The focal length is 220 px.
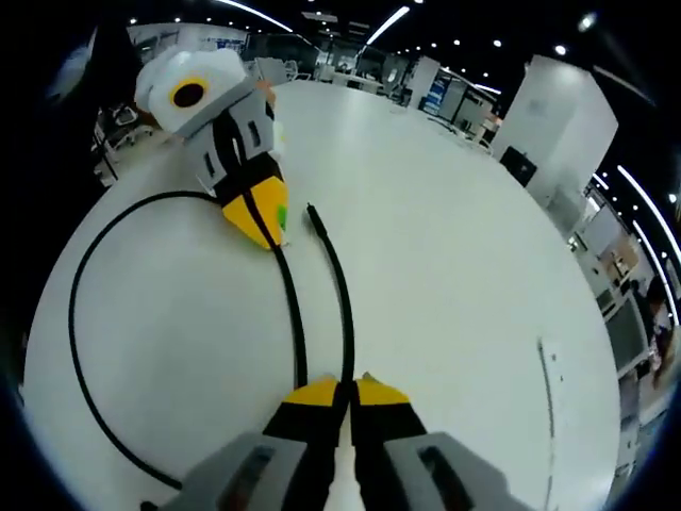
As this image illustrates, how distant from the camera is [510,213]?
37.9cm

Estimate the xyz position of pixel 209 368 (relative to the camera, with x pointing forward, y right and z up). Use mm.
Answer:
(104, -78, -57)

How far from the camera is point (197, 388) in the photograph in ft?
0.311

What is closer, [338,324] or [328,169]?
[338,324]

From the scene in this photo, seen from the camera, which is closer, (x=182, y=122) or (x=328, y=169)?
(x=182, y=122)

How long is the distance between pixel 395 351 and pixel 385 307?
34 millimetres

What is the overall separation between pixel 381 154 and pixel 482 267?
24.8 cm

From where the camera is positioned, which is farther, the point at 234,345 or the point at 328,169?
the point at 328,169

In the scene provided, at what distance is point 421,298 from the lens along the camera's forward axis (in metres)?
0.173

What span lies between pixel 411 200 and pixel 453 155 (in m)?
0.399

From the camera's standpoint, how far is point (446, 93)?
12.754 feet

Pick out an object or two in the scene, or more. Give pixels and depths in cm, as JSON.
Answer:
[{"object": "white desk", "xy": [447, 266], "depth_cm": 20.6}]

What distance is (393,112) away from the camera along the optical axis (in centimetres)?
71.9

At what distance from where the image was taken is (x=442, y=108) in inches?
168.86

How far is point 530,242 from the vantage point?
0.330 m

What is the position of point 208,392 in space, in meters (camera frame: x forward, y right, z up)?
(0.096, -0.076, -0.068)

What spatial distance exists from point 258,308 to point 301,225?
0.282 feet

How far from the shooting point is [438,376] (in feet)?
0.444
